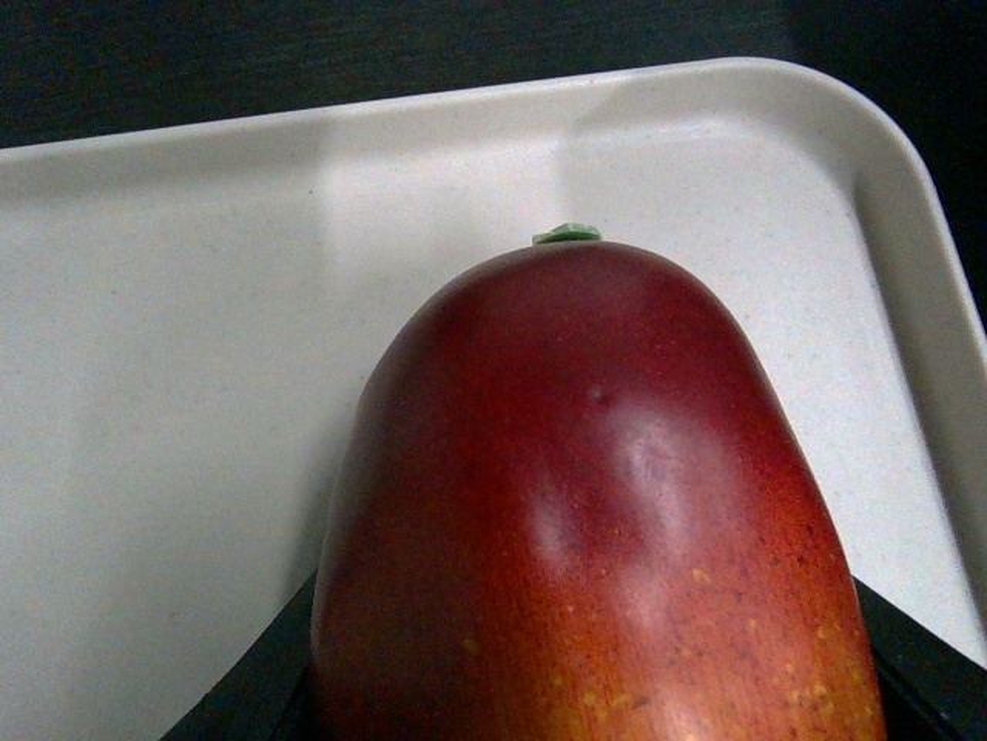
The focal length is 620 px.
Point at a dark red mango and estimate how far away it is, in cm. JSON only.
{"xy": [594, 511], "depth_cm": 6.0}
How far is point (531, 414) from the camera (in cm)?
6.4
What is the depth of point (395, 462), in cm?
6.6
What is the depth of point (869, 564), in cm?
10.6
